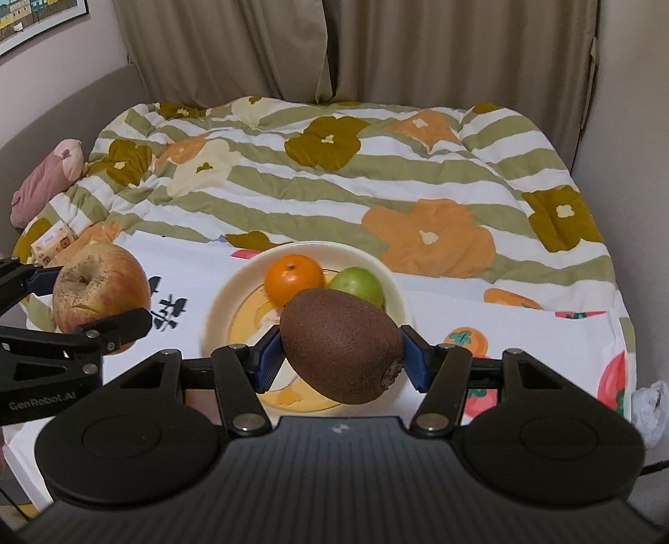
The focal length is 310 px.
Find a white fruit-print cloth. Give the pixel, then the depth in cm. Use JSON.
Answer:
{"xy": [522, 331], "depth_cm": 28.2}

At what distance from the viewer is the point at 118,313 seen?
0.14 meters

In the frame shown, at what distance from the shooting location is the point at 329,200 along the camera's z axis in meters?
0.73

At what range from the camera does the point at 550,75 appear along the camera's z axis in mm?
839

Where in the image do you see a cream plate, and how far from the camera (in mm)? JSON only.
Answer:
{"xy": [218, 301], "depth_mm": 302}

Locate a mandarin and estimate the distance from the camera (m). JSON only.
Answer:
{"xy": [293, 278], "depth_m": 0.291}

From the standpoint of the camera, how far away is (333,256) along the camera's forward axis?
0.34m

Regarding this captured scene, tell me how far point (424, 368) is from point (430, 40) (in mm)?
1221

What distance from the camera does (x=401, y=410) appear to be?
24.5 centimetres

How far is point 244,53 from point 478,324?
52.58 inches

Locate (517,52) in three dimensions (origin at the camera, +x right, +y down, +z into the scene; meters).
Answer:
(0.674, -0.778, 0.831)

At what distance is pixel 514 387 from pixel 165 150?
1286 mm

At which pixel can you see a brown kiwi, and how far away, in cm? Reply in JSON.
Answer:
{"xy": [341, 345], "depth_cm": 11.5}

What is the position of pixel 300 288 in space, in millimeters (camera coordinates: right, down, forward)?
(-36, 27, 290)

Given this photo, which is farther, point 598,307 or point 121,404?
point 598,307

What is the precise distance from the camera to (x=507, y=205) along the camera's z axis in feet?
2.07

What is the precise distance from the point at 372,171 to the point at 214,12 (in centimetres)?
104.9

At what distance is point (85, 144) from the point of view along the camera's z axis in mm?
955

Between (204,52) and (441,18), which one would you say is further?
(204,52)

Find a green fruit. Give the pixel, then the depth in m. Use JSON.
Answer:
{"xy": [360, 283], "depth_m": 0.282}

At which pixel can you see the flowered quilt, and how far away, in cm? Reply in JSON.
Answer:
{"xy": [335, 188], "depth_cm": 76.4}

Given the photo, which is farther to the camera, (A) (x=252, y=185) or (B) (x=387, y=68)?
(B) (x=387, y=68)

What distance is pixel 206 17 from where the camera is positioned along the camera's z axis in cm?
96.6
